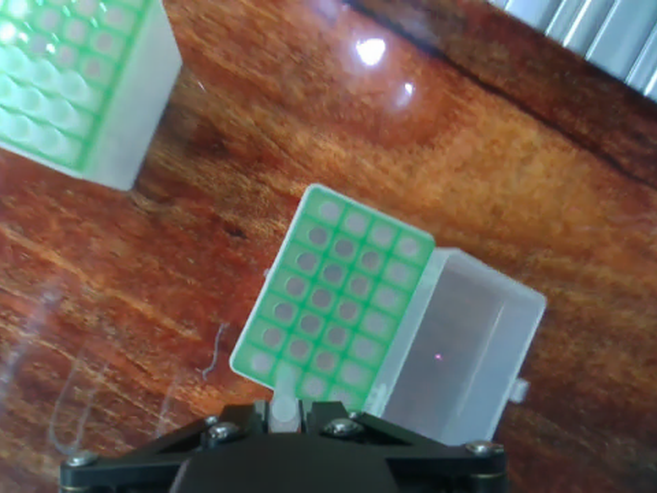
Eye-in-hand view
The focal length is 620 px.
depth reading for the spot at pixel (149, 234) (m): 0.498
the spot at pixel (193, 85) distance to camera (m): 0.501
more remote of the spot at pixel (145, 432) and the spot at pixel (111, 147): spot at pixel (145, 432)
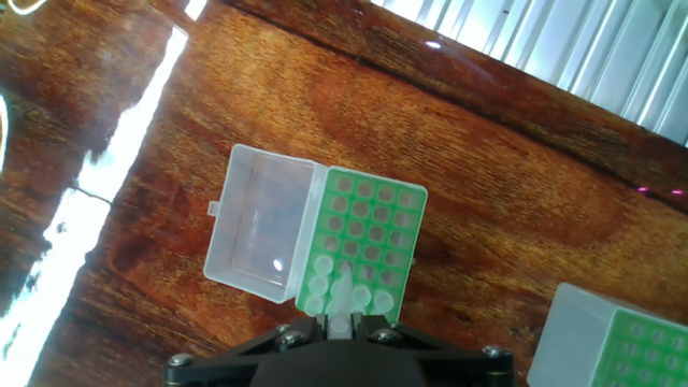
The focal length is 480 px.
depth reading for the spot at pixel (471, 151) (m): 0.533
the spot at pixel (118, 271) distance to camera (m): 0.543
